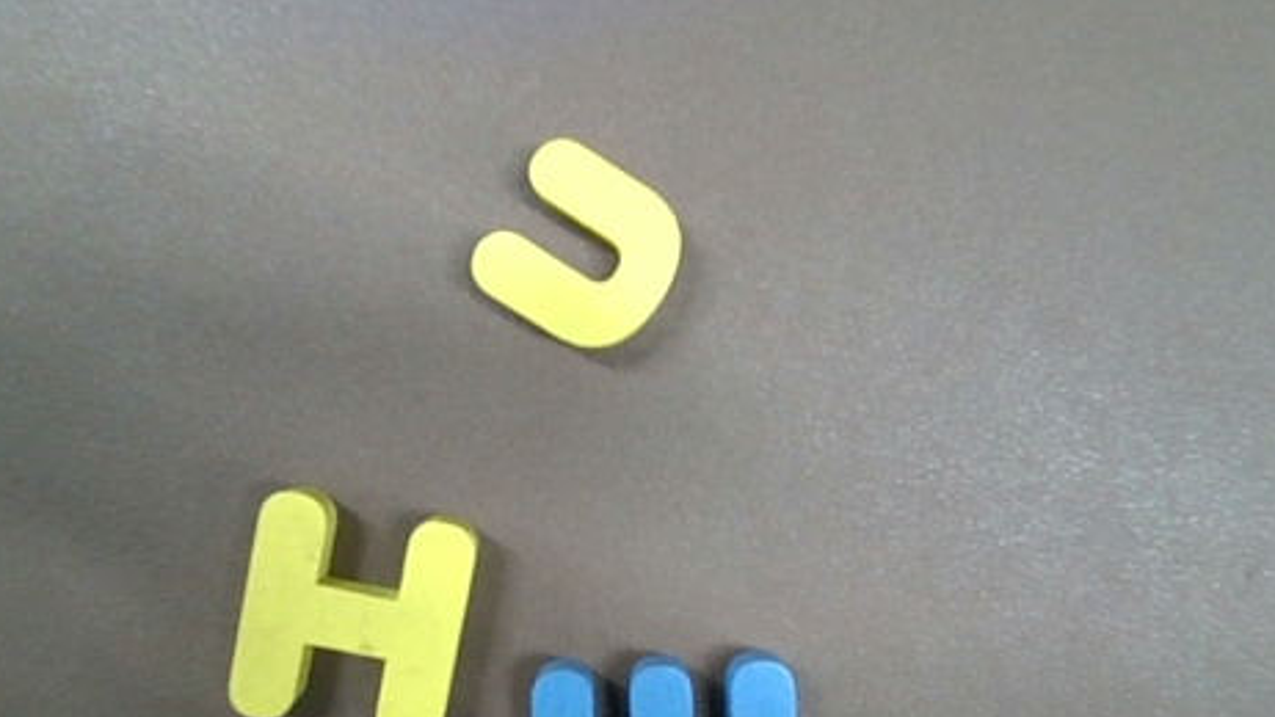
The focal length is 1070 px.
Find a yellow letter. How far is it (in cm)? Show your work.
Position in the image: (299, 610)
Edges: (247, 598), (458, 640)
Span in the image = √((458 - 247)² + (640 - 598)²) = 215 px
Actual span ≈ 2.9 cm
Depth = focal length · actual span / span in the image = 1070 · 2.9 / 215 = 14.4 cm
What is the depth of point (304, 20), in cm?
14.7
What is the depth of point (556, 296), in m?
0.143
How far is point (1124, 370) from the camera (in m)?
0.154
